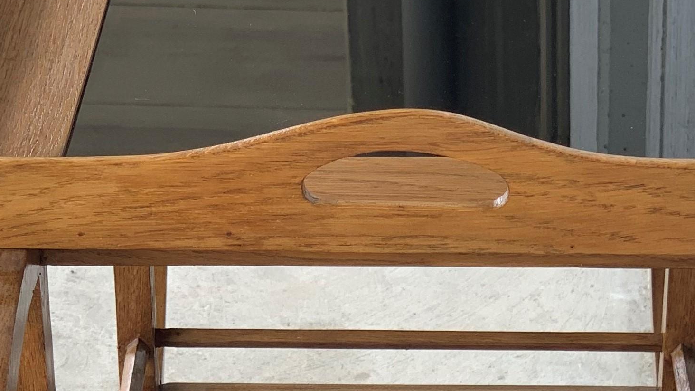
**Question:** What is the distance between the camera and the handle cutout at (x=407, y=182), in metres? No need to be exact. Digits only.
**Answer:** 1.3

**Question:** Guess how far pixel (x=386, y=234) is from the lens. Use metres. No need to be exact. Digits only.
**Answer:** 1.3

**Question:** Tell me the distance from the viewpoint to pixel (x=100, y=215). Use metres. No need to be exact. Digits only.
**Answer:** 1.3

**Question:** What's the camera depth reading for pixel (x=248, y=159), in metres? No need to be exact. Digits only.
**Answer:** 1.3

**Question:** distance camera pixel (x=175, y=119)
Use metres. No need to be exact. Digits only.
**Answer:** 1.4

